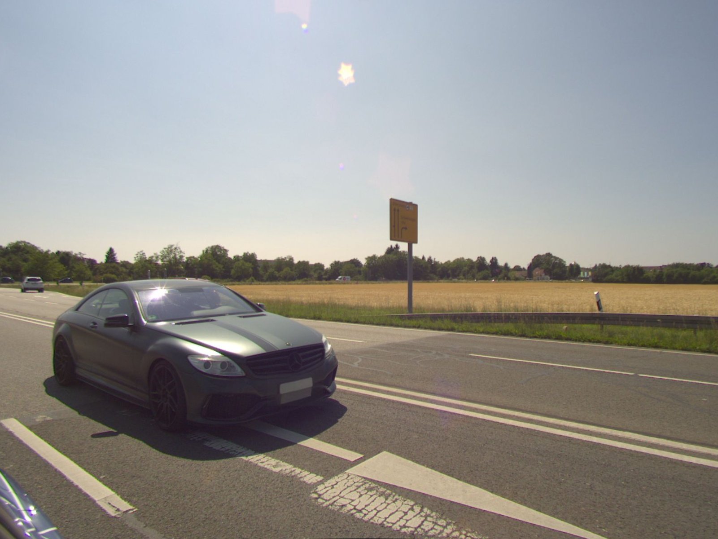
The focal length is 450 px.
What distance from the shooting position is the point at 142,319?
7.01 meters

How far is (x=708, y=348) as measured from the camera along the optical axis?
954 centimetres

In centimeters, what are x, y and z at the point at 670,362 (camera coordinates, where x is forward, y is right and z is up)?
(804, 567, -164)

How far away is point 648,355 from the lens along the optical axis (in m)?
9.01

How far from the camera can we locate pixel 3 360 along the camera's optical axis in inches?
328

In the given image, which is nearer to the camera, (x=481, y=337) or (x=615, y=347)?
(x=615, y=347)

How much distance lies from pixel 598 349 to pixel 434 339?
3.78 meters

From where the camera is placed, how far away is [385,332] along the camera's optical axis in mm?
13614

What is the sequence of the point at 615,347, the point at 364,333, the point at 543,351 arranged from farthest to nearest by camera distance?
the point at 364,333, the point at 615,347, the point at 543,351

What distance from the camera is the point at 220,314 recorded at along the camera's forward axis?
630 cm

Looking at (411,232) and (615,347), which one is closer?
(615,347)

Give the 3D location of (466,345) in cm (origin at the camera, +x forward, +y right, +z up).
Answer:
(1044, 251, -172)

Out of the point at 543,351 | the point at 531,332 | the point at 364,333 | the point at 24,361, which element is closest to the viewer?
the point at 24,361

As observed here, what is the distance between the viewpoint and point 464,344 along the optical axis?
10.6 meters

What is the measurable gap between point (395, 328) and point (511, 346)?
17.5 feet

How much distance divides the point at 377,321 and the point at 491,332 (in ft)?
13.9

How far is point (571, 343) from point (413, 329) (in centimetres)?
492

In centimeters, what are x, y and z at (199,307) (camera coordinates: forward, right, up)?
(689, -243, -56)

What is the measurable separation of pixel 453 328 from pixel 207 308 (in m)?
8.74

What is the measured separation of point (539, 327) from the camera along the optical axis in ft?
40.4

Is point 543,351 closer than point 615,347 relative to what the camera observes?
Yes

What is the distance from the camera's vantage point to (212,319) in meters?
5.65

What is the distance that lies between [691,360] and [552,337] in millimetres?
3547
